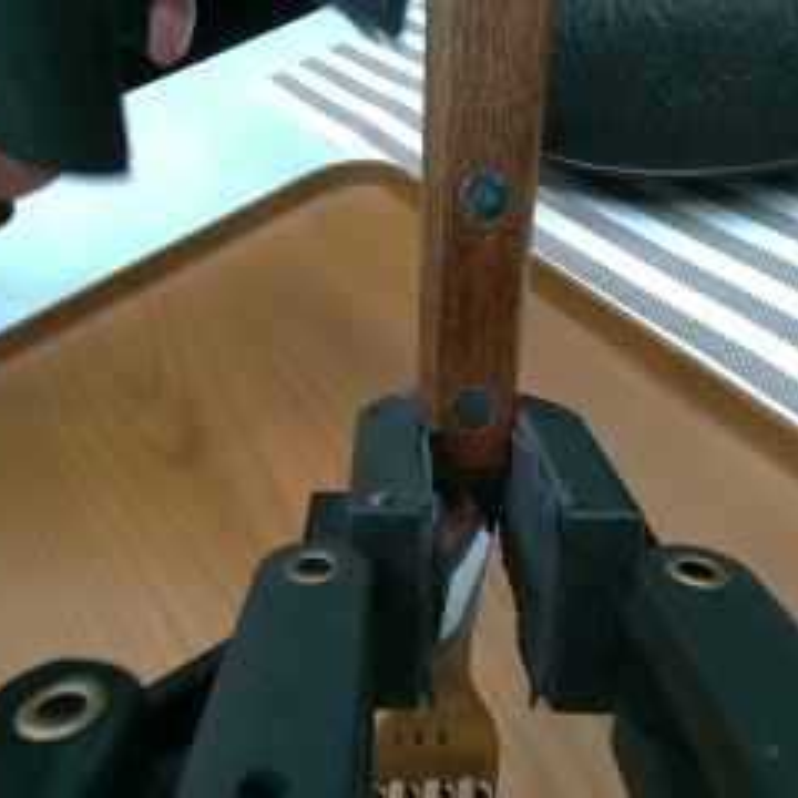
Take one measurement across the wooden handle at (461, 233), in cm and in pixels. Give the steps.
Actual size ≈ 1.2 cm
Opposite edges: (423, 232), (529, 237)
Size in pixels = √((529 - 423)² + (237 - 232)²) = 106 px
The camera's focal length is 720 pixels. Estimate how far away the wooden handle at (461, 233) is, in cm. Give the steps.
Distance = focal length × actual size / size in pixels = 720 × 1.2 / 106 = 8.2 cm
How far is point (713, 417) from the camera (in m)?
0.214
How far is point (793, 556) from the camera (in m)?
0.184
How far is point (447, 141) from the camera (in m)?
0.077
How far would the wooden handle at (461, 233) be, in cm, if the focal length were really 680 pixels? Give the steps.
Distance = focal length × actual size / size in pixels = 680 × 1.2 / 106 = 7.7 cm
